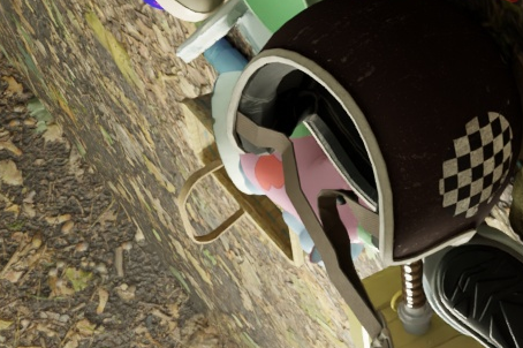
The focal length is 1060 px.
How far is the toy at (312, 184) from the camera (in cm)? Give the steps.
Edge pixels: (241, 154), (375, 249)
Physical size: about 16.5 cm
Apparent size = sqrt((375 - 241)^2 + (249 - 154)^2) = 164 px
Distance = focal length * physical size / apparent size = 1060 * 16.5 / 164 = 106.6 cm
